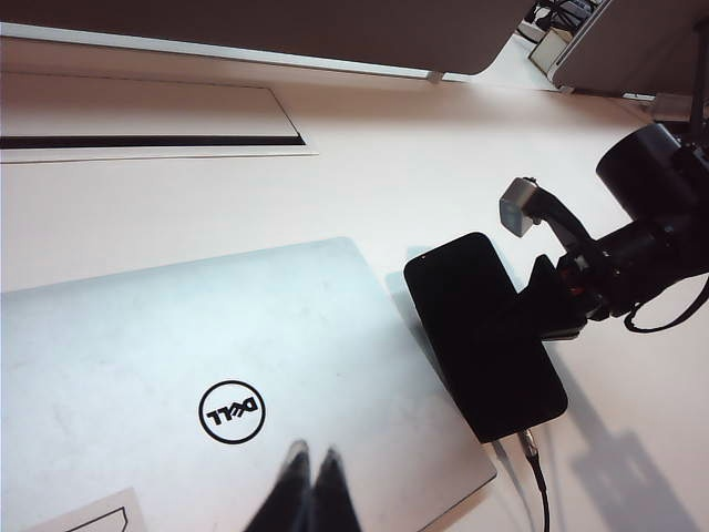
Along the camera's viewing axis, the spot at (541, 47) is 1082 mm out.
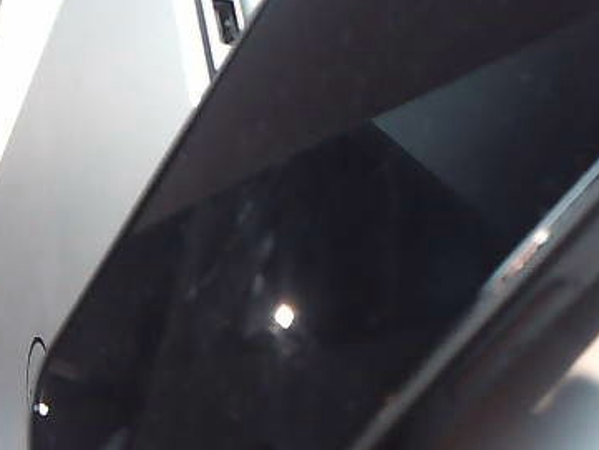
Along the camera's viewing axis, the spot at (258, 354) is 120 mm out.
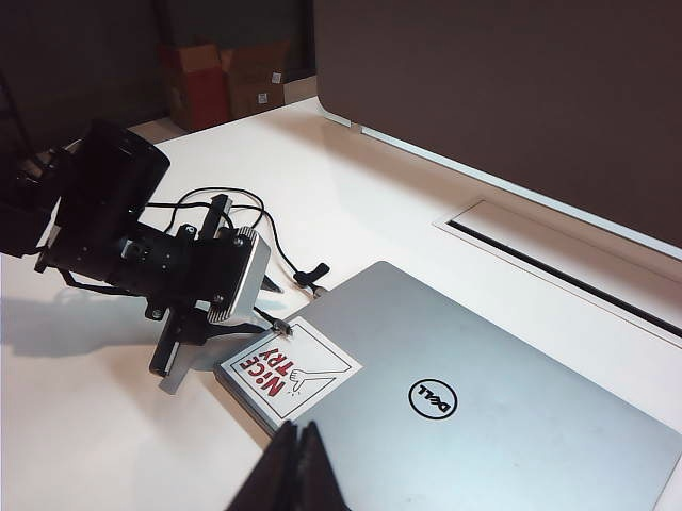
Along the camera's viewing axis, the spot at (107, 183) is 355 mm out.
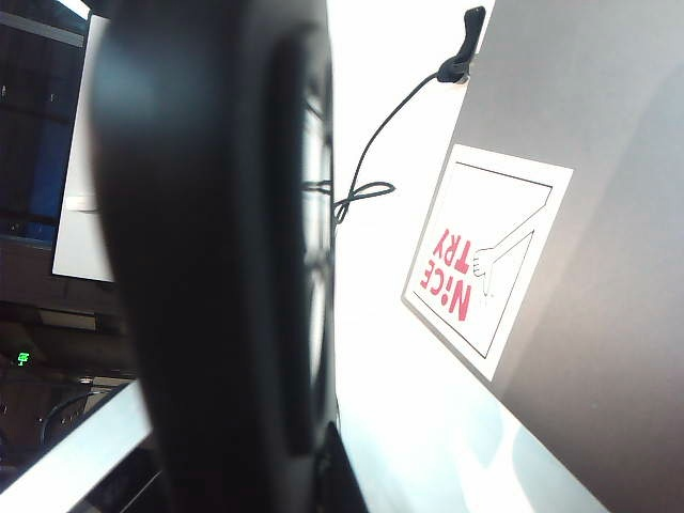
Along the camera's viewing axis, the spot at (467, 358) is 221 mm out.
